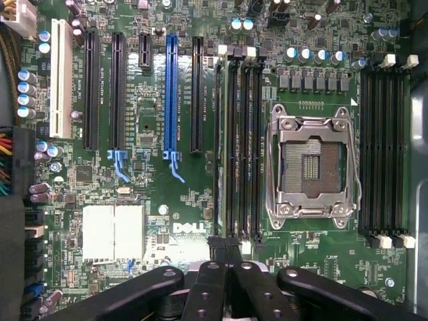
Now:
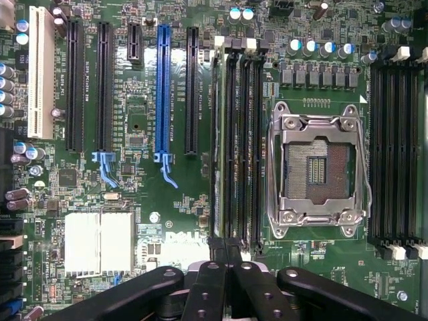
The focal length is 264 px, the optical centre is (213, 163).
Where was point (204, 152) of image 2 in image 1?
[208, 150]
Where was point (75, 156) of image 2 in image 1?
[91, 154]
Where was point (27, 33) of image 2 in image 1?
[48, 42]
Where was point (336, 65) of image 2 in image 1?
[329, 71]
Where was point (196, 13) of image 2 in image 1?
[201, 24]
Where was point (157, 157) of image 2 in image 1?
[166, 155]
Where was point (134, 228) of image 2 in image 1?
[144, 219]
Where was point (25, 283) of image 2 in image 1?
[45, 269]
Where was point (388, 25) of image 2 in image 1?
[377, 34]
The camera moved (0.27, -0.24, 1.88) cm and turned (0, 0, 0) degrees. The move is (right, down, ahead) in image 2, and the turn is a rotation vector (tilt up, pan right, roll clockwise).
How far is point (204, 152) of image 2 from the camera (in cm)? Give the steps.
In image 1: (208, 150)
Lens distortion: small
With the camera's turn undone = (208, 150) rotated by (0, 0, 0) degrees = (208, 150)
Shift in x = 208 - 204 = 4 px, too small to triangulate
Estimated depth ~ 19.4 cm
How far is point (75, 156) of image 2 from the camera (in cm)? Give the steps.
In image 1: (91, 154)
Lens distortion: small
With the camera's turn undone = (91, 154) rotated by (0, 0, 0) degrees = (91, 154)
Shift in x = 91 - 75 = 16 px
Pixels from centre = 91 - 213 = -122 px
Depth = (focal length * move right - pixels from centre * move ahead) / shift = (264 * 0.27 - (-122) * 1.88) / 16 = (71.28 - (-229.36)) / 16 = 300.64 / 16 = 18.8 cm
